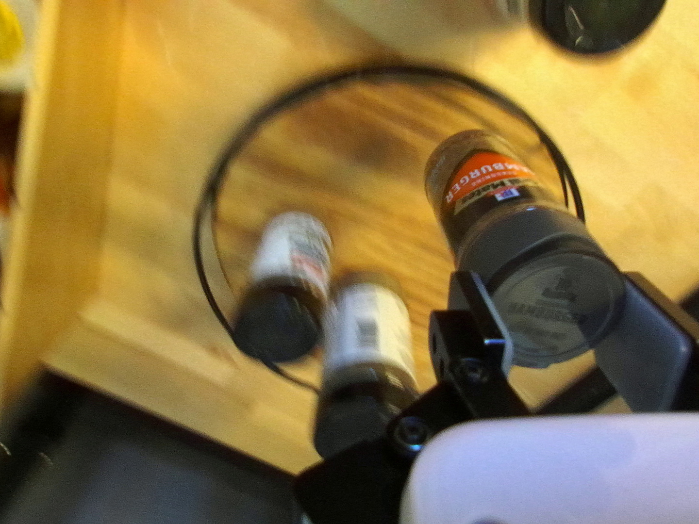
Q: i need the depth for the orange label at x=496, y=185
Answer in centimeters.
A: 18.6 cm.
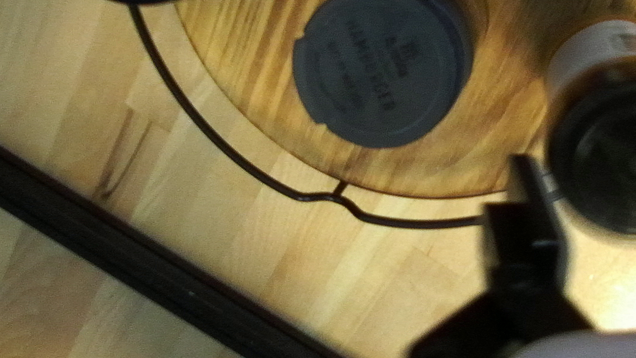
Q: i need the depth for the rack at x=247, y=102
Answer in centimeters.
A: 29.4 cm.
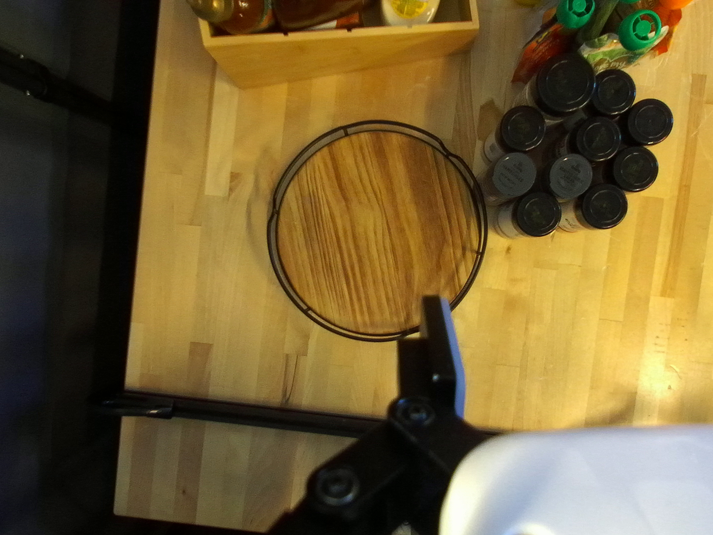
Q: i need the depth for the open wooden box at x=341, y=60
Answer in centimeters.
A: 57.1 cm.
